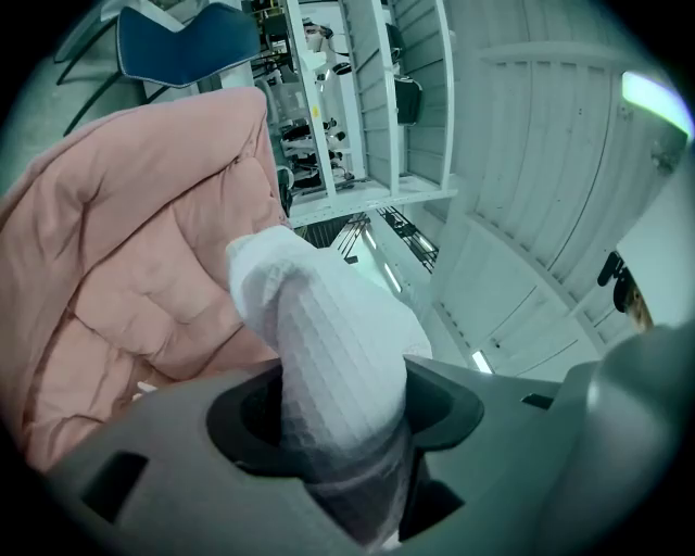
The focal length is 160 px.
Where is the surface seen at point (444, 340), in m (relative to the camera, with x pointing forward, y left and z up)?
(2.844, -1.920, -1.282)

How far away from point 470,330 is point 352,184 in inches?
109.71

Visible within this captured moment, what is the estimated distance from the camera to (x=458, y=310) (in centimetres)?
251.1

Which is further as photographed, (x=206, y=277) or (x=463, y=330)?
(x=463, y=330)

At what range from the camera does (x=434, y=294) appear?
9.692 ft

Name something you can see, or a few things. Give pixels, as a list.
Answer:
- armchair cushion [118, 239]

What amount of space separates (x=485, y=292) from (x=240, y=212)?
8.716 ft

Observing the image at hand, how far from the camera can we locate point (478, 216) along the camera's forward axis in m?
1.639

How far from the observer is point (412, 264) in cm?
391.0

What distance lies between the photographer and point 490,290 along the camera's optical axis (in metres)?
1.768

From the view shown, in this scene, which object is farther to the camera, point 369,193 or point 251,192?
point 369,193

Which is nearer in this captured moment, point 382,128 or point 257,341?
point 257,341

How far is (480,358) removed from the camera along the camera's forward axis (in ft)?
5.352

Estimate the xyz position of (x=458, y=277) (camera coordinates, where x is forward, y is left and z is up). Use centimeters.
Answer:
(237.1, -181.0, -2.6)

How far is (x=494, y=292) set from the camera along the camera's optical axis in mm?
1698

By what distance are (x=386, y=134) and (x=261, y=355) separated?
122.9 centimetres

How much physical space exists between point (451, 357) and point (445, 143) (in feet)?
11.332

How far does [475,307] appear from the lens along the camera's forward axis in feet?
6.917
